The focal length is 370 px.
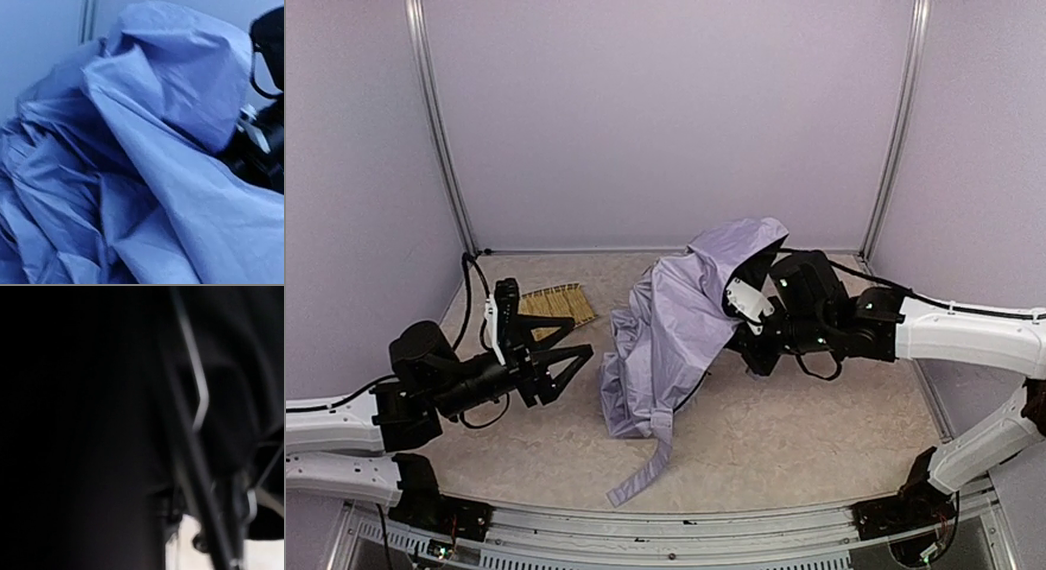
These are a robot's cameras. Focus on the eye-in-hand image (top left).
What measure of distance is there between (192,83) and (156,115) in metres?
0.035

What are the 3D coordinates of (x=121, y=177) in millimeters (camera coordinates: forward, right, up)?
(220, -12, -22)

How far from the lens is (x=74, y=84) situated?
22.9 centimetres

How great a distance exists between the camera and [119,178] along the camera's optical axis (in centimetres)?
21.9

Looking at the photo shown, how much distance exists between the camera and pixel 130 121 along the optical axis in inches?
7.53

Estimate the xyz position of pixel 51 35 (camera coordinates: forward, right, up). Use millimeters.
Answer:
(848, -218, 256)

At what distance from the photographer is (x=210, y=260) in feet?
0.591

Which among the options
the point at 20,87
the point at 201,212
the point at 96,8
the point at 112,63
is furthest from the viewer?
the point at 96,8

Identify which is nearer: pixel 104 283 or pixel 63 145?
pixel 104 283

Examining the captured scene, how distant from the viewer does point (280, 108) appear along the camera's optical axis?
0.292 m

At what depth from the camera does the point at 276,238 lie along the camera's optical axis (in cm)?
18.9

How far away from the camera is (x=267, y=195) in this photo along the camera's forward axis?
20.0 centimetres

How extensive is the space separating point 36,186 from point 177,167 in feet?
0.277

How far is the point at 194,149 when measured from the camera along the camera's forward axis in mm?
204

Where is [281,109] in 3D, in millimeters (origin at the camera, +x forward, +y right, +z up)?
(290, 115, 28)

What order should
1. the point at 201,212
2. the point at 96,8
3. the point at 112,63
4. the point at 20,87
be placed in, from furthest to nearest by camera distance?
the point at 96,8
the point at 20,87
the point at 112,63
the point at 201,212

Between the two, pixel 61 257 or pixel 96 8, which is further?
pixel 96 8

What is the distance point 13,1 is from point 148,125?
649 millimetres

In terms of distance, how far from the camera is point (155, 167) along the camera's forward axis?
18.4 centimetres

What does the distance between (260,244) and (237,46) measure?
4.91 inches

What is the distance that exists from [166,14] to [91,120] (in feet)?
0.302

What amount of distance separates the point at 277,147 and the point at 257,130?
0.021 metres
